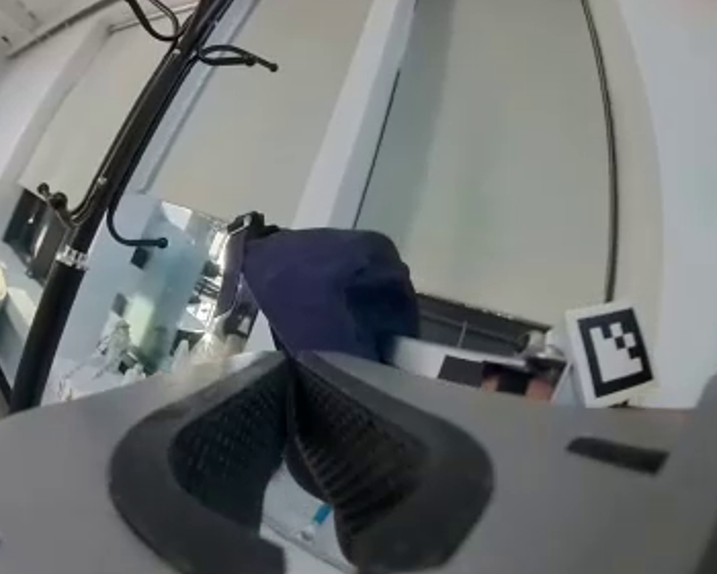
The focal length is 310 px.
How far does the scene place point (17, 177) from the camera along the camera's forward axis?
1.408 meters

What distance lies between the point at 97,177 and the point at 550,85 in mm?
1311

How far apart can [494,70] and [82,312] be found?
185.7cm

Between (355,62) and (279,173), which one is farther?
(279,173)

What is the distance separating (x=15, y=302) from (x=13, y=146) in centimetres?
152.9

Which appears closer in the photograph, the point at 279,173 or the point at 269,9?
the point at 279,173

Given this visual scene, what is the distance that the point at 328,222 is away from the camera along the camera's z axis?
29.39 inches

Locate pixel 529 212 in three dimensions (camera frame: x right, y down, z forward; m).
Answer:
(0.501, -0.191, 0.859)

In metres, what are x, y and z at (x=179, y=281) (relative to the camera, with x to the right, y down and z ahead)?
(-0.896, 0.012, 1.420)

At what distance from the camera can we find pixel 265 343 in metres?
0.721

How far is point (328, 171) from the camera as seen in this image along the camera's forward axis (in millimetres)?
754

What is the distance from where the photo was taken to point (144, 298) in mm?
1396

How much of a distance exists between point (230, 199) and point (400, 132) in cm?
64.0

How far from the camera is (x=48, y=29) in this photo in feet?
5.155

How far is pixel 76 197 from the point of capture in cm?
127.3

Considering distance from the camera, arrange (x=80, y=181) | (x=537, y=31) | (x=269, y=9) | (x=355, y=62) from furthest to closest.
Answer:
(x=80, y=181) → (x=269, y=9) → (x=537, y=31) → (x=355, y=62)

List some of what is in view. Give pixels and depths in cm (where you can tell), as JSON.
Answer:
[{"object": "cap", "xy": [326, 294]}, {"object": "rack", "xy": [121, 183], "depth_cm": 35.8}]

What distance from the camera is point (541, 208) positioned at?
85.4cm
